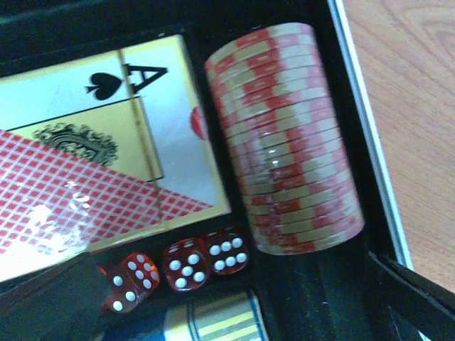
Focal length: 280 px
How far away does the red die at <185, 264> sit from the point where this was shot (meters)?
approx. 0.102 meters
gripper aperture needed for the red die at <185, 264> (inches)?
approx. 0.6 inches
